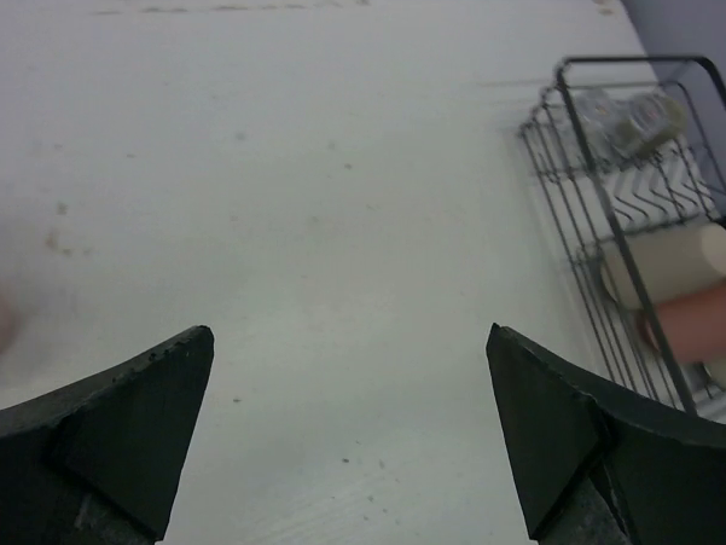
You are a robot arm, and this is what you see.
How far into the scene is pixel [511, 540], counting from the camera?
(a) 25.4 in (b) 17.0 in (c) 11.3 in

b

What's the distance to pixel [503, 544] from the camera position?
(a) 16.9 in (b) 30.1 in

a

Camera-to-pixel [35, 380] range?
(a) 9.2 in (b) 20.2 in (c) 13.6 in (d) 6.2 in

c

